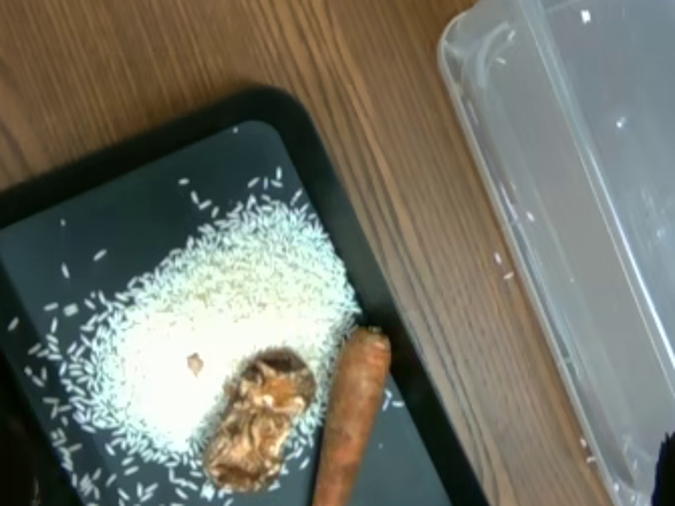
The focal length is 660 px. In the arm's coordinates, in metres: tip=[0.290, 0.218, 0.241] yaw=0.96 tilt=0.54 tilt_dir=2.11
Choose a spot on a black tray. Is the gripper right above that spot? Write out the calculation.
Black tray: pixel (109, 202)
Spot straight below the gripper: (229, 304)
Gap right in the image ≈ -0.059 m
Gap up in the image ≈ 0.050 m
Image right, in the arm's axes = (cos(yaw), sin(yaw)) = (cos(0.96), sin(0.96)) = (0.574, 0.819)
Image up, in the arm's axes = (-sin(yaw), cos(yaw)) = (-0.819, 0.574)
Move = gap right × image right + gap up × image up = -0.059 × (0.574, 0.819) + 0.050 × (-0.819, 0.574) = (-0.075, -0.020) m
Goal = tip + move = (0.290, 0.218) + (-0.075, -0.020) = (0.215, 0.198) m
Length of the move = √((-0.075)² + (-0.020)²) = 0.078 m
Lined up (within 0.02 m)? 0.078 ≥ 0.02, so no
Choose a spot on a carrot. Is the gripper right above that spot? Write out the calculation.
Carrot: pixel (365, 351)
Spot straight below the gripper: (229, 304)
Gap right in the image ≈ 0.066 m
Gap up in the image ≈ -0.022 m
Image right, in the arm's axes = (cos(yaw), sin(yaw)) = (cos(0.96), sin(0.96)) = (0.574, 0.819)
Image up, in the arm's axes = (-sin(yaw), cos(yaw)) = (-0.819, 0.574)
Move = gap right × image right + gap up × image up = 0.066 × (0.574, 0.819) + (-0.022) × (-0.819, 0.574) = (0.056, 0.041) m
Goal = tip + move = (0.290, 0.218) + (0.056, 0.041) = (0.346, 0.259) m
Length of the move = √(0.056² + 0.041²) = 0.069 m
Lined up (within 0.02 m)? 0.069 ≥ 0.02, so no
